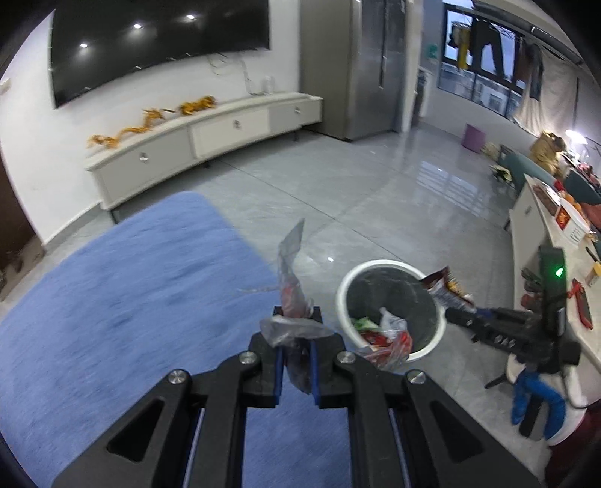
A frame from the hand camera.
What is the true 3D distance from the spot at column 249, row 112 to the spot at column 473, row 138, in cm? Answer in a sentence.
Between the spot at column 249, row 112 and the spot at column 473, row 138, the distance is 295 cm.
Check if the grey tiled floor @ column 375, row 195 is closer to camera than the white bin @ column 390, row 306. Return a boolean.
False
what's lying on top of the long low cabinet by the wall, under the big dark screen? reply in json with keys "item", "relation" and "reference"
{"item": "yellow-orange winding object", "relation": "on", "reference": "long low white cabinet"}
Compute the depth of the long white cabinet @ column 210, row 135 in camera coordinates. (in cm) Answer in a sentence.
From where the picture was taken, the long white cabinet @ column 210, row 135 is about 124 cm away.
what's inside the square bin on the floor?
the bin is actually round, and it has some crumpled wrappers or packaging in it.
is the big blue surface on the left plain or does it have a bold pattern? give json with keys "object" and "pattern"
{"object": "blue surface", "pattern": "plain"}
